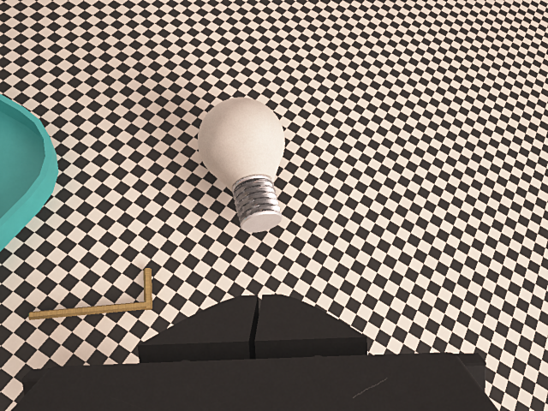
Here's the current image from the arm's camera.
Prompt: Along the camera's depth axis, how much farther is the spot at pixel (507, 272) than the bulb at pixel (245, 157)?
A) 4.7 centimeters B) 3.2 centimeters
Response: A

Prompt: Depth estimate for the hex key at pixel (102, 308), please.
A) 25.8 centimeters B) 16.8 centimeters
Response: A

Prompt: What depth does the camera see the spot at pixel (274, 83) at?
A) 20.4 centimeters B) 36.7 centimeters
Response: B

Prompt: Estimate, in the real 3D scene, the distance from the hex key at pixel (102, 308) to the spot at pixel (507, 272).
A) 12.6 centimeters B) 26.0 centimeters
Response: B

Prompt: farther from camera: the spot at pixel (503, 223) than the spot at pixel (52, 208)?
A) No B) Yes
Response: B

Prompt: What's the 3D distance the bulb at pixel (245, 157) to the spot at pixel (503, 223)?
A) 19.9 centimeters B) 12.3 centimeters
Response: A

